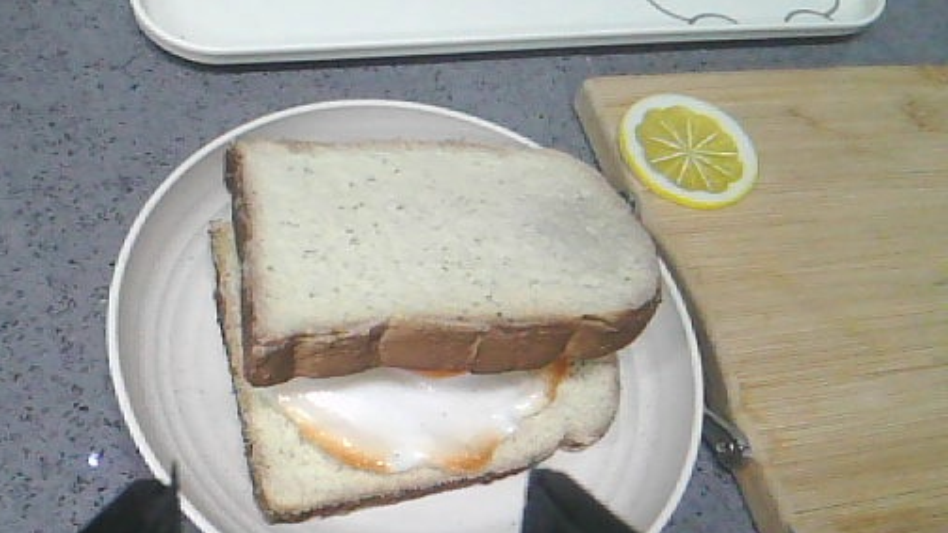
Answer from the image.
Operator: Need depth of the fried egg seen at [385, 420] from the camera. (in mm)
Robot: 287
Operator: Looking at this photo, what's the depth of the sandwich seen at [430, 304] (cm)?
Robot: 27.3
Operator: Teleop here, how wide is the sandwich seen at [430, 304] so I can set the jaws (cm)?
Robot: 14.4
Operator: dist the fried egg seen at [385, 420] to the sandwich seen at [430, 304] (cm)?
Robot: 4.1
